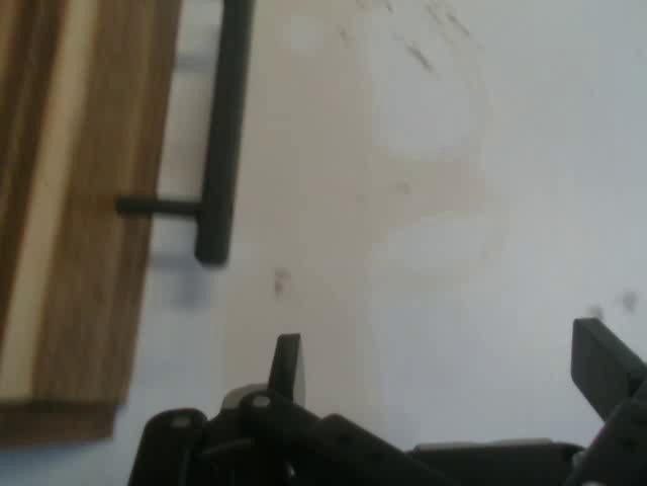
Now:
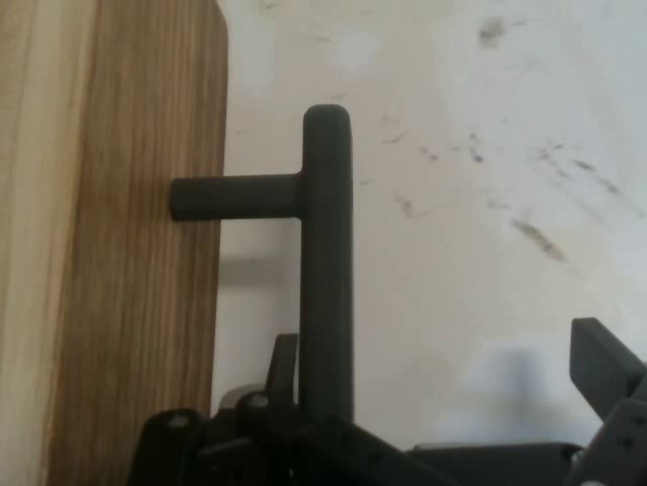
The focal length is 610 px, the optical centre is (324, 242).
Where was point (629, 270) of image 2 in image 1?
[473, 85]
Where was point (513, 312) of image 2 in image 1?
[403, 103]
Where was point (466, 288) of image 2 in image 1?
[378, 87]
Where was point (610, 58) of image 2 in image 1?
out of view
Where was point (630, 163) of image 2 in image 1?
[483, 26]
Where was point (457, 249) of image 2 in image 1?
[375, 65]
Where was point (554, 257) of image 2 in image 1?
[431, 74]
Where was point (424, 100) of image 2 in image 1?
out of view
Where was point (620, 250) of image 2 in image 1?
[469, 73]
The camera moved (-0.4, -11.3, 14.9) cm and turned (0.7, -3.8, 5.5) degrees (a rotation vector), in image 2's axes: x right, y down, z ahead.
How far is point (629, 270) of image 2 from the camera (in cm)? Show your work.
Match in image 1: (473, 85)
Lens distortion: small
With the camera's turn undone = (473, 85) rotated by (-0.7, 3.8, -5.5) degrees = (500, 74)
Parallax in y = 74 - 270 = -196 px
Pixels from centre = 74 - 242 = -168 px
Depth = (focal length * move down - pixels from centre * move ahead) / parallax = (610 * (-11.3) - (-168) * 14.9) / (-196) = (-6893 - (-2503.2)) / (-196) = -4389.8 / (-196) = 22.4 cm
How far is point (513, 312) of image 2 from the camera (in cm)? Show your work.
Match in image 1: (403, 103)
Lens distortion: small
With the camera's turn undone = (403, 103) rotated by (-0.7, 3.8, -5.5) degrees = (431, 101)
Parallax in y = 101 - 312 = -211 px
Pixels from centre = 101 - 242 = -141 px
Depth = (focal length * move down - pixels from centre * move ahead) / parallax = (610 * (-11.3) - (-141) * 14.9) / (-211) = (-6893 - (-2100.9)) / (-211) = -4792.1 / (-211) = 22.7 cm
